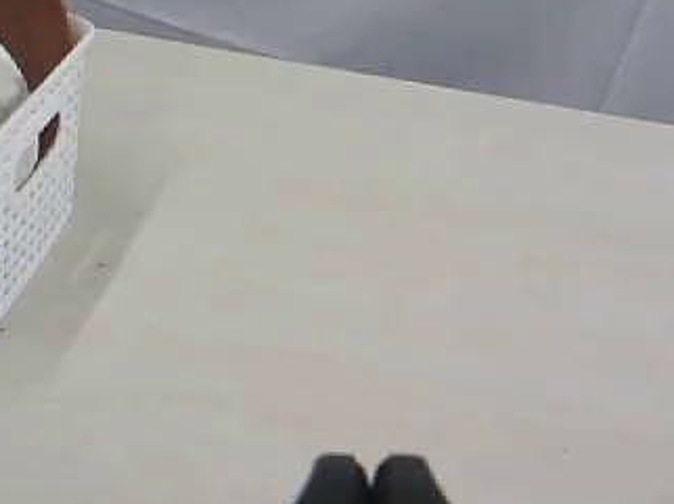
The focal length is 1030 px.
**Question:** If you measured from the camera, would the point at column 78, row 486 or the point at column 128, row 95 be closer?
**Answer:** point at column 78, row 486

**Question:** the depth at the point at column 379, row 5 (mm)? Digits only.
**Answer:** 795

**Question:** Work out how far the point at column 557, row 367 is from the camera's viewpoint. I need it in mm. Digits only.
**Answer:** 429

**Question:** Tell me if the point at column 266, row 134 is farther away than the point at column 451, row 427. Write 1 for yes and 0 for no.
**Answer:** 1

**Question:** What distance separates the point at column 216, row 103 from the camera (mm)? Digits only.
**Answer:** 599

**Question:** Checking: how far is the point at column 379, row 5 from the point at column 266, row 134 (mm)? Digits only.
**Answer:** 263

